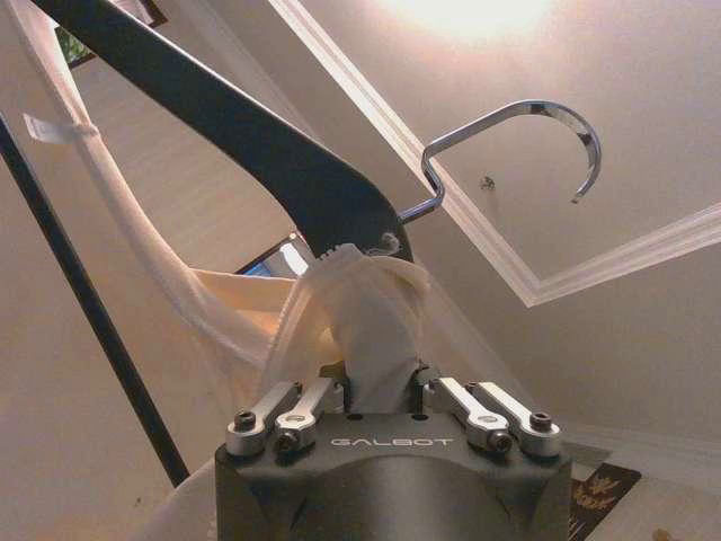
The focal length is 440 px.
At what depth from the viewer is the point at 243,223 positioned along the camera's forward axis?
9.017 ft

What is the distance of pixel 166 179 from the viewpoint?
272.6 centimetres

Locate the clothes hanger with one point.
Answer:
(248, 141)

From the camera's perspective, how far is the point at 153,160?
8.965 ft

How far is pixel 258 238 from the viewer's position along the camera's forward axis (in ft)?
9.00

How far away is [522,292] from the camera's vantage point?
2.19 m

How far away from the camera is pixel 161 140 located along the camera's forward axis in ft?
9.05

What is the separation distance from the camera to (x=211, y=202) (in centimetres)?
274.4

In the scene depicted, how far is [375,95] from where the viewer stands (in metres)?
2.16

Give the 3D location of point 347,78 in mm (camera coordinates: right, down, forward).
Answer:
(-38, -962, 2169)
